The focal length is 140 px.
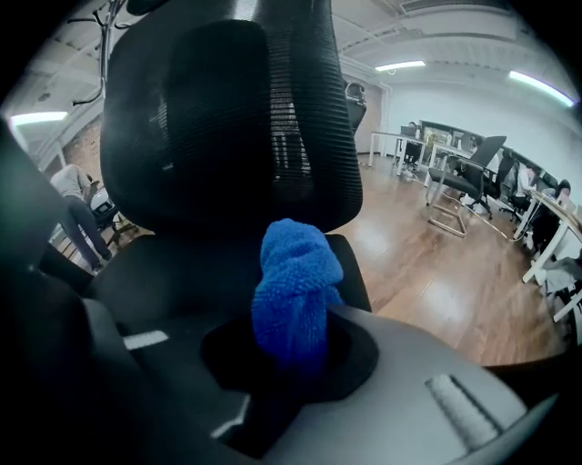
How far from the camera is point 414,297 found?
545 mm

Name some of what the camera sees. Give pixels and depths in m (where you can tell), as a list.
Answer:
- dark mesh backrest [227, 119]
- black chair seat [173, 272]
- bunched blue microfibre cloth [296, 291]: 0.068 m

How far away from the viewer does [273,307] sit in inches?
2.69

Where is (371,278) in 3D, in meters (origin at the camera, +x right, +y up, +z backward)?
(0.448, -0.266, -0.693)

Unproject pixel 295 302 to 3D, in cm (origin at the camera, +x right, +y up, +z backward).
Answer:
(0.2, -3.8, -6.8)

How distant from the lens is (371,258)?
2.666 ft

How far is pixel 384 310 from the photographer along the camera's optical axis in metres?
0.534

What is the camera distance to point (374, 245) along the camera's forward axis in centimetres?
90.3

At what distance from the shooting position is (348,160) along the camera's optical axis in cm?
11.2

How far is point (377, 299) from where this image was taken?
586 mm

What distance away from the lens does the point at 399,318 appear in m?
0.484

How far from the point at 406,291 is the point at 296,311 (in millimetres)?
851
